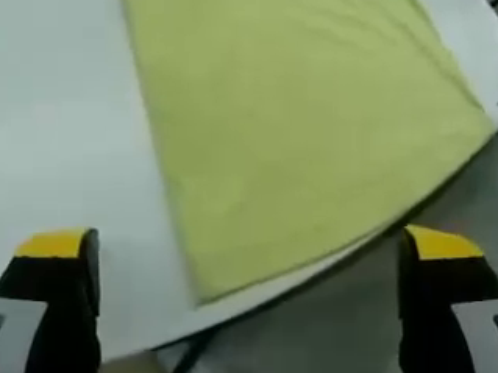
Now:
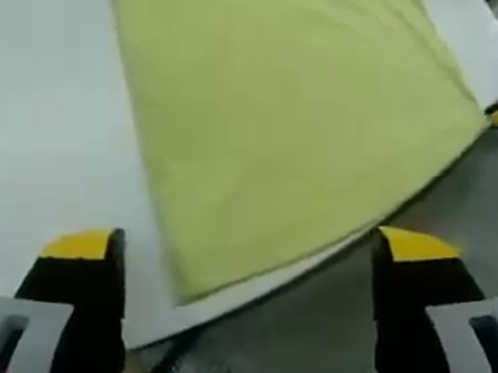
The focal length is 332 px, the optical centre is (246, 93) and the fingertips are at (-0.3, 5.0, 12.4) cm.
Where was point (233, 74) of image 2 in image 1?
[241, 90]
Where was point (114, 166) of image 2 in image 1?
[130, 177]
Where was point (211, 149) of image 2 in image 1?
[222, 160]
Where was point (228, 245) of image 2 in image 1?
[240, 250]
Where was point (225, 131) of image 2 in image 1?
[235, 144]
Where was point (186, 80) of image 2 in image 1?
[197, 96]
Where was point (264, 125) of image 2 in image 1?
[272, 138]
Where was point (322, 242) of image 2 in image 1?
[331, 247]
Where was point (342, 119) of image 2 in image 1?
[348, 130]
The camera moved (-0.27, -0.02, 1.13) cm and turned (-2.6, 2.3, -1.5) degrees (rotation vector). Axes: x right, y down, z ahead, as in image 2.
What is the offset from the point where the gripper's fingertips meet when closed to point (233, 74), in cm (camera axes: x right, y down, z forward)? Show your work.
Match in image 1: (241, 90)
Lens distortion: small
With the camera's turn undone = (241, 90) rotated by (2.6, -2.3, 1.5) degrees = (228, 75)
Parallax in x = 228 - 233 = -5 px, too small to triangulate
Depth ≈ 18.2 cm
Right of the camera = (x - centre x) × depth / focal length = (233 - 246) × 18.2 / 332 = -0.7 cm
Down from the camera = (y - centre y) × depth / focal length = (74 - 93) × 18.2 / 332 = -1.0 cm
From the fingertips = (right, down, depth) - fingertips = (-0.7, -1.0, 18.2) - (-0.3, 5.0, 12.4) = (-0.4, -6.0, 5.8) cm
Is that point where the fingertips would close? no
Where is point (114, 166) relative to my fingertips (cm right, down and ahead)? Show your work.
Match in image 1: (130, 177)
Lens distortion: too large to triangulate
Depth ≈ 13.1 cm
Right of the camera ≈ -5.6 cm
Down from the camera ≈ 3.1 cm
From the fingertips = (right, down, depth) - fingertips = (-5.6, 3.1, 13.1) - (-0.3, 5.0, 12.4) = (-5.3, -1.9, 0.7) cm
Is that point where the fingertips would close? no
